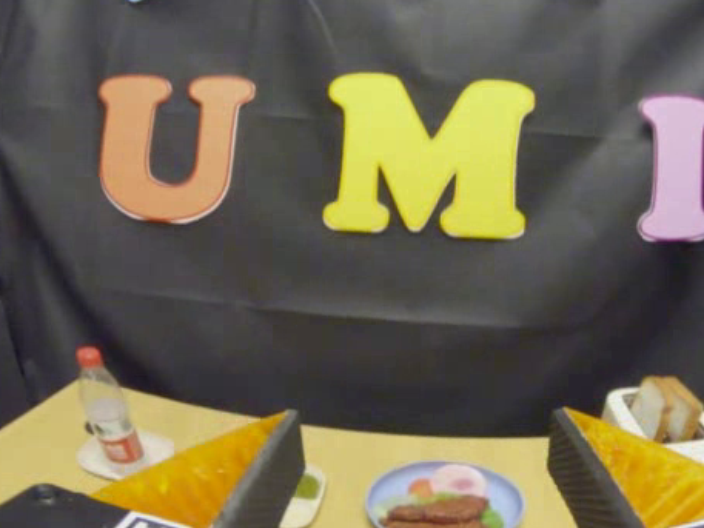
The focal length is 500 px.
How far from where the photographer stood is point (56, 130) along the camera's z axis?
2.950ft

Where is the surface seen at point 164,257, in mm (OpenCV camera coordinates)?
(-367, -4, 920)

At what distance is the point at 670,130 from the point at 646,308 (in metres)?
0.390

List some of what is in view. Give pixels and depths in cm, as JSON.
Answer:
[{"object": "bottle", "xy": [107, 410], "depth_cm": 57.9}]

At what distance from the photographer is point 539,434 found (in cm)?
89.0

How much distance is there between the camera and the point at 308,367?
36.24 inches

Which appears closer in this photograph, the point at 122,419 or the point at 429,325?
the point at 122,419

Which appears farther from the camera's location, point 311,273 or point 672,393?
point 311,273

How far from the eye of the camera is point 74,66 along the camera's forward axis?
0.880 meters

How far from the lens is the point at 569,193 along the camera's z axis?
0.804 m

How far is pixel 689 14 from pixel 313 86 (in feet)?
2.534

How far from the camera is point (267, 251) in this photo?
2.943ft

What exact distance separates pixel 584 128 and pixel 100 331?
1073 mm

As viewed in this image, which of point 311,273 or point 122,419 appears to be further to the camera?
point 311,273

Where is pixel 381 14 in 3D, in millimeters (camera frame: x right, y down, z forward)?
(39, -516, 795)

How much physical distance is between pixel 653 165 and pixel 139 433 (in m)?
1.039

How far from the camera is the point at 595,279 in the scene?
0.813 m

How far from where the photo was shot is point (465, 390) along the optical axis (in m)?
0.890
